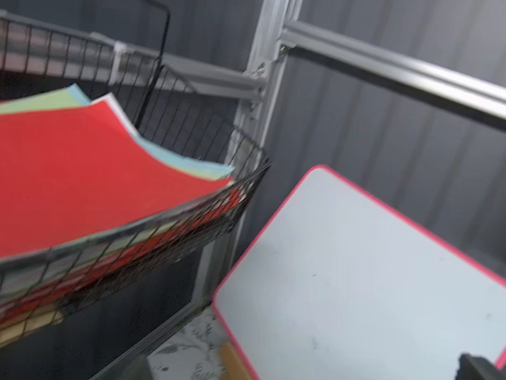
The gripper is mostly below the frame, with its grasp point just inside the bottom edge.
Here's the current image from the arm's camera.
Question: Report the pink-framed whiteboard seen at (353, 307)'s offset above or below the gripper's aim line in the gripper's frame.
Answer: down by 217 millimeters

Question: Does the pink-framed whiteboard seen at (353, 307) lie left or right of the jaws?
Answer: right

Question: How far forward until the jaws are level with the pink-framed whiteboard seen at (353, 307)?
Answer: approx. 237 millimeters

